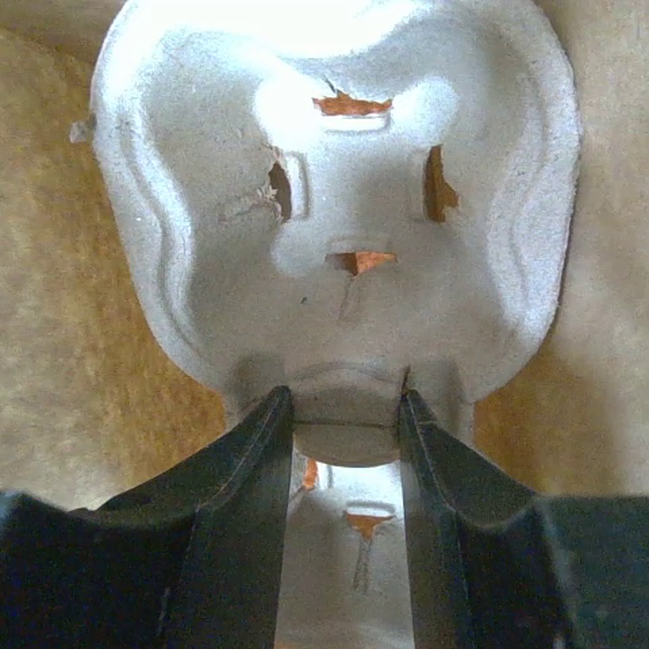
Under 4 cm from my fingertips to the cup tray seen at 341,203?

no

